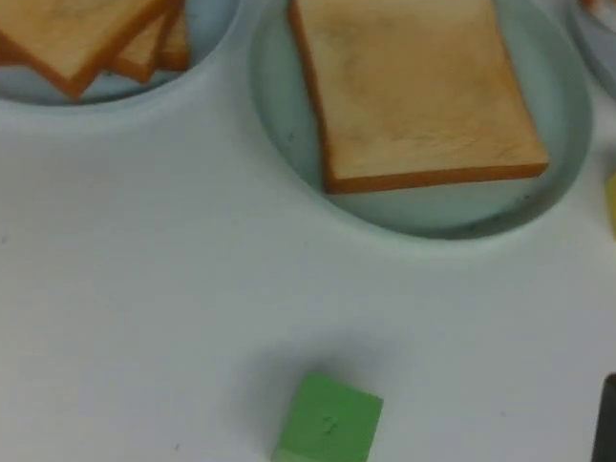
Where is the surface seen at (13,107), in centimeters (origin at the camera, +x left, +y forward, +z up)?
(13.6, 40.5, 5.7)

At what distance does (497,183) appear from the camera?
445mm

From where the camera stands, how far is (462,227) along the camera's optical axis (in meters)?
0.430

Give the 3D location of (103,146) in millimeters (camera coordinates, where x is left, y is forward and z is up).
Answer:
(98, 420, 41)

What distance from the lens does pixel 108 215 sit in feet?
1.327

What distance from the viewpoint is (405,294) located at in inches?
16.19

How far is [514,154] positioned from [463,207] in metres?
0.037

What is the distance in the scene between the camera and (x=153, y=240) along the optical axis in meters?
0.403

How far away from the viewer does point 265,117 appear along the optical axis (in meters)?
0.436

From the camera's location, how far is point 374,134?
1.396 ft

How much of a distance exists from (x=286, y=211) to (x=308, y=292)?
4.3cm

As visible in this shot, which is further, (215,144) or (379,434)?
(215,144)

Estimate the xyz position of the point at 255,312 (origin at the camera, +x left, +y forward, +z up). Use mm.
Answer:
(24, 396, -37)

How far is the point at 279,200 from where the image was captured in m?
0.422

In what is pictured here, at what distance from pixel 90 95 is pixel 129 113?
2.0cm

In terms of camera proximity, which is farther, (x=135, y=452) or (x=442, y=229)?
(x=442, y=229)

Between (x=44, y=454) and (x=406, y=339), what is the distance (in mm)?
164

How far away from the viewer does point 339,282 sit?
40.9 cm

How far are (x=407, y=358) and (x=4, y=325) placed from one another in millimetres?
178

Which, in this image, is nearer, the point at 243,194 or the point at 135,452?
the point at 135,452

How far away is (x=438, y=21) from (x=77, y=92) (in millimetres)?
196
